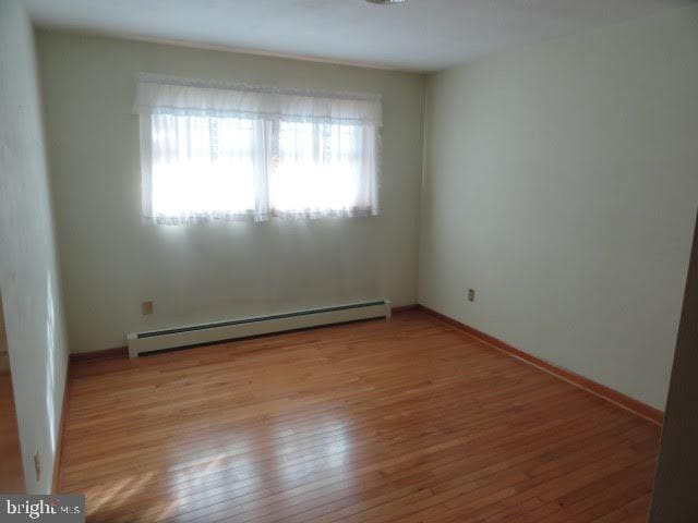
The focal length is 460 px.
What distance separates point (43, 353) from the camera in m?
2.04

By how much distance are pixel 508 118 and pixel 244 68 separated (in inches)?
82.6

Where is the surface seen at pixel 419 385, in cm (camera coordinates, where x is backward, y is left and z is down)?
(-313, -48, 85)

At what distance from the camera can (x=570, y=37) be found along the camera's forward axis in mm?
3006

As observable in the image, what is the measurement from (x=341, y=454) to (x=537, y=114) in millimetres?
2656

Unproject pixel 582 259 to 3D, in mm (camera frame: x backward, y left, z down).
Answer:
(-3072, -1566, -11)

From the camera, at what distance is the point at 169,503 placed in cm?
200

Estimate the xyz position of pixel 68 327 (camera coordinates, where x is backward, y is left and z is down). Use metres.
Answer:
(-3.39, 2.08, 0.49)

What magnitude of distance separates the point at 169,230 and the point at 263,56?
157cm

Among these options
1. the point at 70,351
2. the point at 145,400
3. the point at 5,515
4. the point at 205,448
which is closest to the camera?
the point at 5,515

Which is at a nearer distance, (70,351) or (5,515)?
(5,515)

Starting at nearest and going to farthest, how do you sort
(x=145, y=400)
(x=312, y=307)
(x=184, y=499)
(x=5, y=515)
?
(x=5, y=515) < (x=184, y=499) < (x=145, y=400) < (x=312, y=307)

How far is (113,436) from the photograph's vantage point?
2.50 meters

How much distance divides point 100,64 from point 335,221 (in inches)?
84.4

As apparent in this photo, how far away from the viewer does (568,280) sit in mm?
3180

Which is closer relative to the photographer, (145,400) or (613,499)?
(613,499)

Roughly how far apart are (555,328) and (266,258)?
235 centimetres

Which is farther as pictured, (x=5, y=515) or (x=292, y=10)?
(x=292, y=10)

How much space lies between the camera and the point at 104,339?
3.53 metres

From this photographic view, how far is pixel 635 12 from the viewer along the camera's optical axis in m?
2.54

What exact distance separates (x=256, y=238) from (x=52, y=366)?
6.11 ft

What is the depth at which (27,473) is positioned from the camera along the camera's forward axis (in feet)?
4.77

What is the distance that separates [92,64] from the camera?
10.4ft
